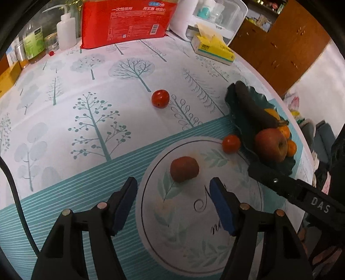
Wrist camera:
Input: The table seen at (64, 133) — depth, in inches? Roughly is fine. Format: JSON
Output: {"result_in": 5}
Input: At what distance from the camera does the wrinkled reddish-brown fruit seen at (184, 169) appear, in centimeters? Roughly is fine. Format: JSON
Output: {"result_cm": 14}
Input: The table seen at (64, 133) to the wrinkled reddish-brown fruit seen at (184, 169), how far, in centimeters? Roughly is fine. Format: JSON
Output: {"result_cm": 17}
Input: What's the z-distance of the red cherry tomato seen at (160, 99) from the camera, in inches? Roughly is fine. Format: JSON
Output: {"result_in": 7}
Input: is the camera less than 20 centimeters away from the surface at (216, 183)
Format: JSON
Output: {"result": true}
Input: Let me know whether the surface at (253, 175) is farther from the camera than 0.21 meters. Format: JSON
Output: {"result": false}
